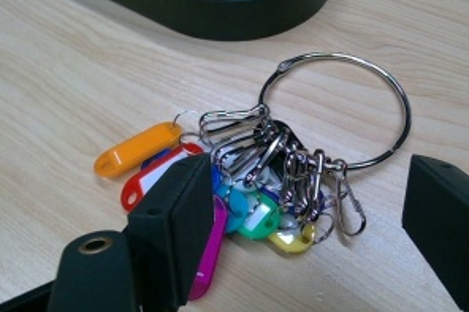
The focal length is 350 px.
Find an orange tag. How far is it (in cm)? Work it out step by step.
Position in the image: (159, 138)
Edges: (95, 172), (179, 127)
Apparent size = sqrt((179 - 95)**2 + (172 - 127)**2) = 95 px
Actual size ~ 4.7 cm
Depth = focal length * actual size / apparent size = 350 * 4.7 / 95 = 17.3 cm
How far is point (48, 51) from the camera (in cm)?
21.5
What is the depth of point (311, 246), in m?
0.162
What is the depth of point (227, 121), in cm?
19.3
